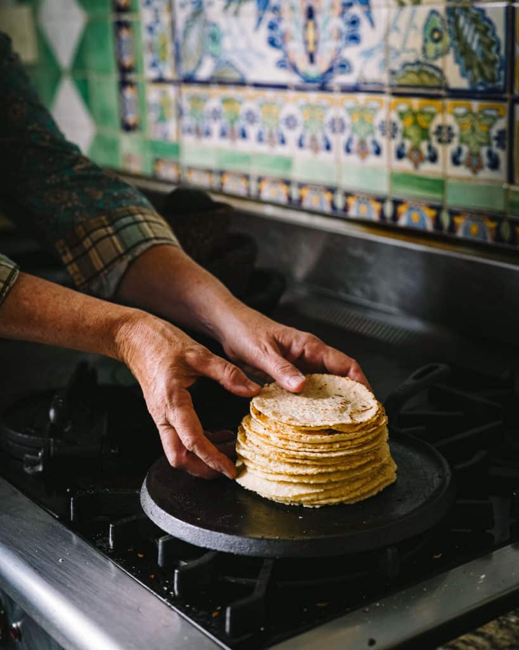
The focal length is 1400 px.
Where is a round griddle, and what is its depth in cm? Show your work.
Location: (301, 523)
Edge pixels: (151, 518), (452, 500)
Apparent size = sqrt((452 - 151)**2 + (518 - 500)**2) = 302 px
Physical size ~ 26.0 cm
Distance from the camera = focal length * physical size / apparent size = 1400 * 26.0 / 302 = 120.5 cm
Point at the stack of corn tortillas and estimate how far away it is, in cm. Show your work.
Location: (315, 443)
Edge pixels: (236, 445), (386, 440)
Apparent size = sqrt((386 - 236)**2 + (445 - 440)**2) = 150 px
Physical size ~ 13.3 cm
Distance from the camera = focal length * physical size / apparent size = 1400 * 13.3 / 150 = 124.1 cm
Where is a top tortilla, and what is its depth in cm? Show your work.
Location: (319, 403)
Edge pixels: (251, 403), (377, 403)
Apparent size = 377 - 251 = 126 px
Physical size ~ 11.5 cm
Distance from the camera = focal length * physical size / apparent size = 1400 * 11.5 / 126 = 127.8 cm
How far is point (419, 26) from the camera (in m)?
1.70
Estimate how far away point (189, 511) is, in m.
1.22
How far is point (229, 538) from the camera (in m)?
1.17
